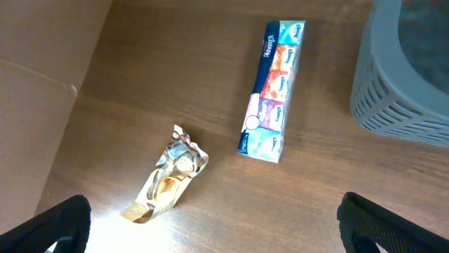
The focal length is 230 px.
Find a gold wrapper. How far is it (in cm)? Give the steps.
Position in the image: (183, 160)
Opposite edges: (143, 222), (192, 142)
Size in pixels = √((192 - 143)² + (222 - 142)²) = 94 px
True size ≈ 17.8 cm
Distance = focal length × true size / size in pixels = 230 × 17.8 / 94 = 43.6 cm
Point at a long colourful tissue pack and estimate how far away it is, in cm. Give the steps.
Position in the image: (261, 143)
Opposite edges: (258, 158), (285, 20)
Size in pixels = √((285 - 258)² + (158 - 20)²) = 141 px
True size ≈ 26.6 cm
Distance = focal length × true size / size in pixels = 230 × 26.6 / 141 = 43.4 cm
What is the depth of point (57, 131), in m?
0.587
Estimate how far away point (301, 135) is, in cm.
44.2
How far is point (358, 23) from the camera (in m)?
0.456
